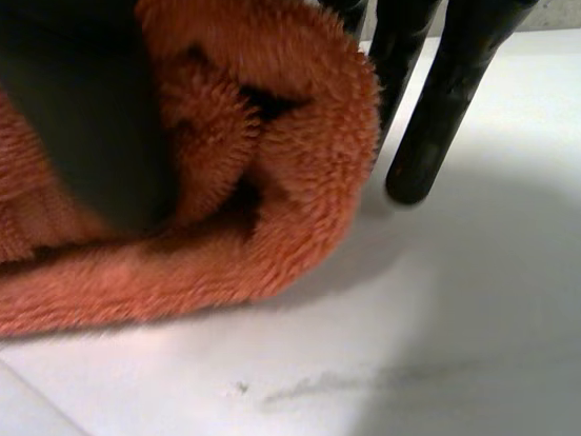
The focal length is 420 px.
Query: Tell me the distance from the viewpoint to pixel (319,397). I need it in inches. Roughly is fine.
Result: 3 inches
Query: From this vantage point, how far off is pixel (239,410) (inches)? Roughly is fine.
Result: 3 inches
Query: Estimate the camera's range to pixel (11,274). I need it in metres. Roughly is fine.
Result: 0.10 metres
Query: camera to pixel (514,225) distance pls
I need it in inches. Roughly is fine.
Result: 5 inches
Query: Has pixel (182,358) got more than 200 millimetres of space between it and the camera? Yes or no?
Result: no
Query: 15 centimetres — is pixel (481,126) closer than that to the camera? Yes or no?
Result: no
